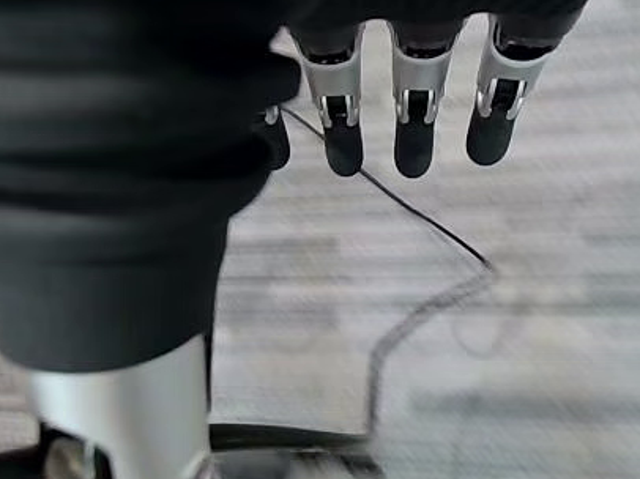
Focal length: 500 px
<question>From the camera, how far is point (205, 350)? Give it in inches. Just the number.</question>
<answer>3.3</answer>
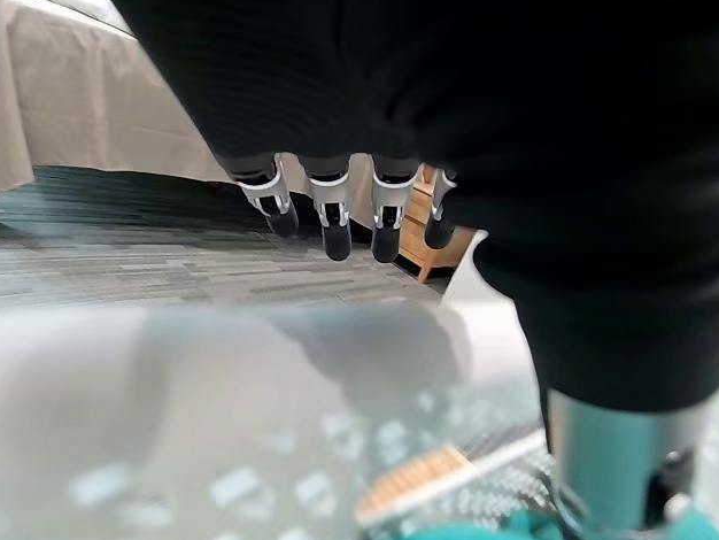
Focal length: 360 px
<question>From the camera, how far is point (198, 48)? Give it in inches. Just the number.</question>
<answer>2.6</answer>
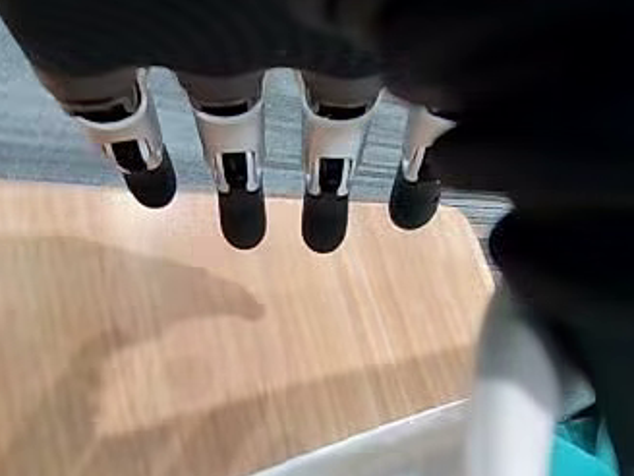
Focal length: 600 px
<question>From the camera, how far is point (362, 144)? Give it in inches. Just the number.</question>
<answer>6.2</answer>
